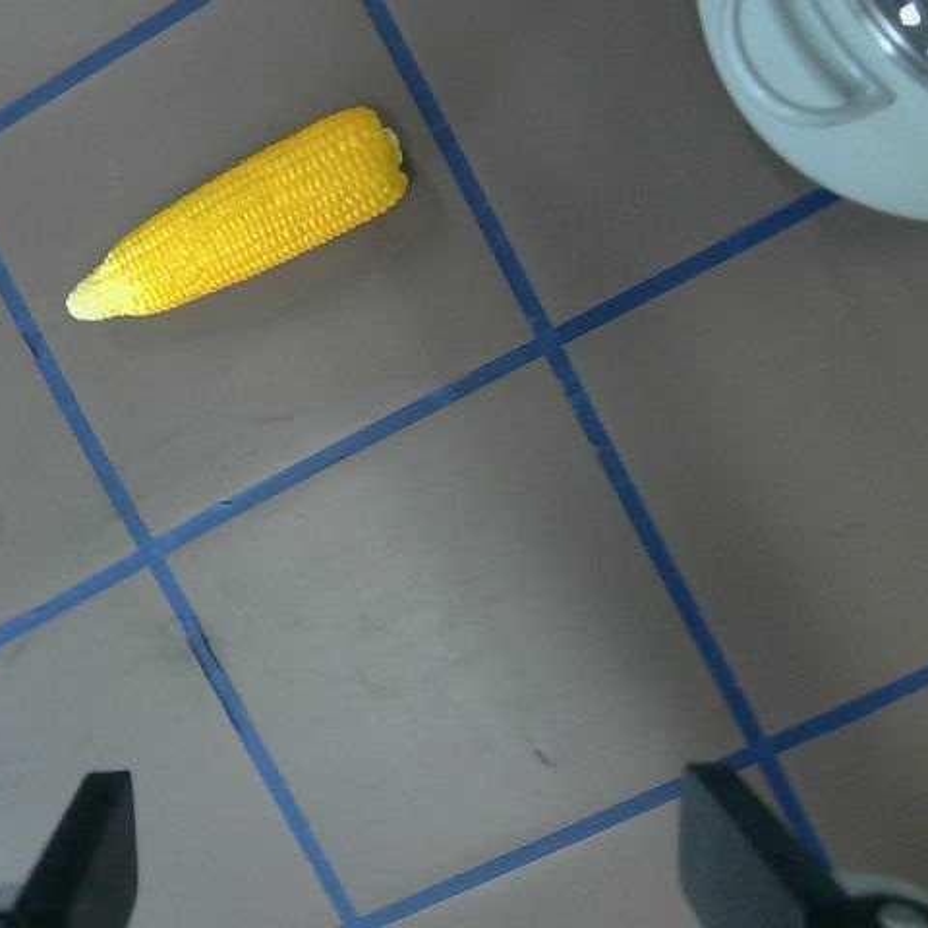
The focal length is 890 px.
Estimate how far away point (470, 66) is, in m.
0.450
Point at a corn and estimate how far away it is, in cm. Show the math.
Position in the image: (327, 178)
Edges: (68, 308), (397, 144)
Apparent size = √((397 − 68)² + (308 − 144)²) = 368 px
Real size ≈ 18.5 cm
Depth = focal length × real size / apparent size = 890 × 18.5 / 368 = 44.7 cm
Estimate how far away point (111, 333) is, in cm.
48.2
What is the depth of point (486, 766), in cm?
48.2
